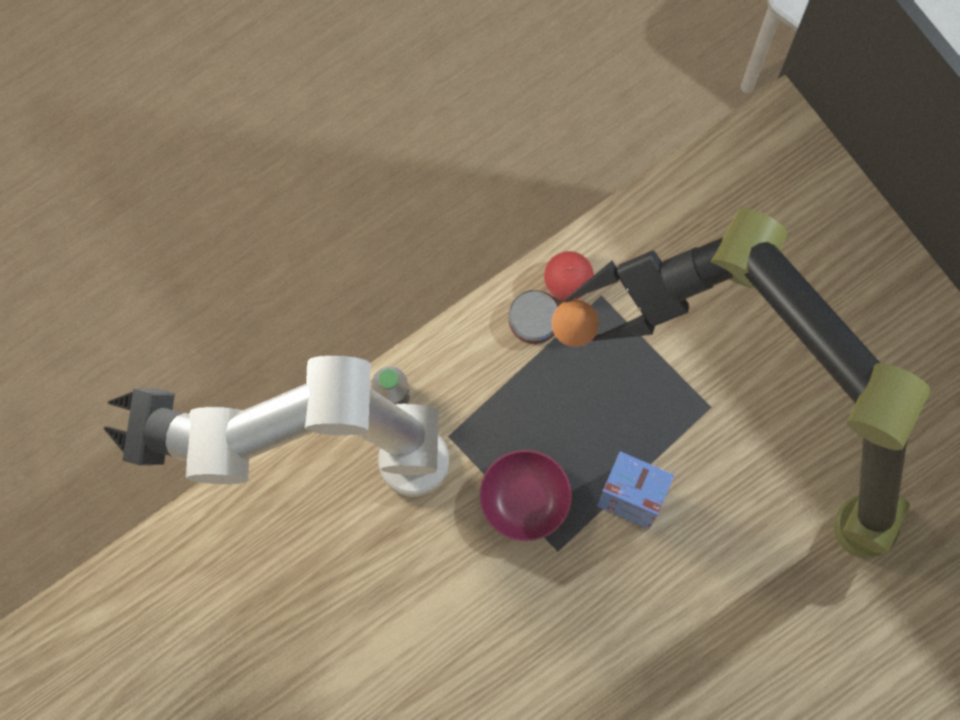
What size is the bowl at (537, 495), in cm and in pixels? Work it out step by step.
Physical span ≈ 14.5 cm
Opposite edges: (479, 495), (570, 495)
Span in pixels = 570 - 479 = 91 px
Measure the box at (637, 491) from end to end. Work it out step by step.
Physical span ≈ 9.0 cm
Opposite edges: (608, 478), (662, 502)
Span in pixels = sqrt((662 - 608)^2 + (502 - 478)^2) = 59 px
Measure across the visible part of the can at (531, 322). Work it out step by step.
Physical span ≈ 8.9 cm
Opposite edges: (528, 343), (536, 290)
Span in pixels = sqrt((536 - 528)^2 + (343 - 290)^2) = 54 px
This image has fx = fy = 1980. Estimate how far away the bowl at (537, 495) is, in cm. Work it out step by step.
Distance from the camera = focal length * physical span / span in pixels = 1980 * 14.5 / 91 = 315.5 cm
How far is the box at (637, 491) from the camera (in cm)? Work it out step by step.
Distance from the camera = focal length * physical span / span in pixels = 1980 * 9.0 / 59 = 302.0 cm
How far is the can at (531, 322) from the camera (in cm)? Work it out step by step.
Distance from the camera = focal length * physical span / span in pixels = 1980 * 8.9 / 54 = 326.3 cm
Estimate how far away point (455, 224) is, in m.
4.136
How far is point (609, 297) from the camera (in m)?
3.238
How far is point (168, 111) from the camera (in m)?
4.194
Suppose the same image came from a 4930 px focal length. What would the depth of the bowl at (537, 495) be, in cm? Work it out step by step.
Distance from the camera = focal length * physical span / span in pixels = 4930 * 14.5 / 91 = 785.5 cm
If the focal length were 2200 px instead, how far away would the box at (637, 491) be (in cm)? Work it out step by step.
Distance from the camera = focal length * physical span / span in pixels = 2200 * 9.0 / 59 = 335.6 cm
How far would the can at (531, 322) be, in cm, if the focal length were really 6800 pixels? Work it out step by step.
Distance from the camera = focal length * physical span / span in pixels = 6800 * 8.9 / 54 = 1120.7 cm
